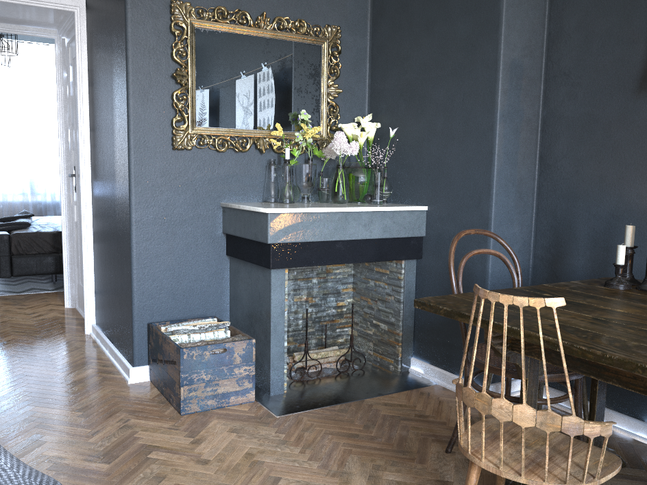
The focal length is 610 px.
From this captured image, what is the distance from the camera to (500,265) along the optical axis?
121 inches

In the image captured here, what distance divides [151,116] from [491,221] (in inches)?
72.2

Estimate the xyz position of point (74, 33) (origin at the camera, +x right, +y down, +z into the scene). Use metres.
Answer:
(-1.82, -1.53, 4.43)

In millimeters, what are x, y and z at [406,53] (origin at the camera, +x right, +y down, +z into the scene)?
(480, -1092, 3534)

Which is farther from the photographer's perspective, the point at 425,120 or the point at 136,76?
the point at 425,120

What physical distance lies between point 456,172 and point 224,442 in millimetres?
1780

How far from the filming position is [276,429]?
2.70 m

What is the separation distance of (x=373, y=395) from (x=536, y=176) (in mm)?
1405

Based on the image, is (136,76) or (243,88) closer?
(136,76)

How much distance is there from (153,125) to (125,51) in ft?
1.30

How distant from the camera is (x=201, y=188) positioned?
3.38m

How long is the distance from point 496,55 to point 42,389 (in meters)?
2.85

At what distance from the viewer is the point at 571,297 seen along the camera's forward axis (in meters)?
2.14

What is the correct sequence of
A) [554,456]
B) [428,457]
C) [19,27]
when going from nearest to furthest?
[554,456]
[428,457]
[19,27]

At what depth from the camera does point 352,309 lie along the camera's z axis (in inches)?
137

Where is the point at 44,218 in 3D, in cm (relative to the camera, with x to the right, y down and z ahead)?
(-295, -25, 637)

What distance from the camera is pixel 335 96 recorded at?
3.70m

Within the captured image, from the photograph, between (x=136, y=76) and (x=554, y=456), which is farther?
(x=136, y=76)

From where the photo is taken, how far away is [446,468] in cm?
237

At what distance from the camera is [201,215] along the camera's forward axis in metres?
3.39

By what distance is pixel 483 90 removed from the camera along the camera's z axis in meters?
3.04

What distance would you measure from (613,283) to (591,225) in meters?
0.63

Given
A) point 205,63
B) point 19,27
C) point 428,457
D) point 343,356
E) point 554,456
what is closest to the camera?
point 554,456
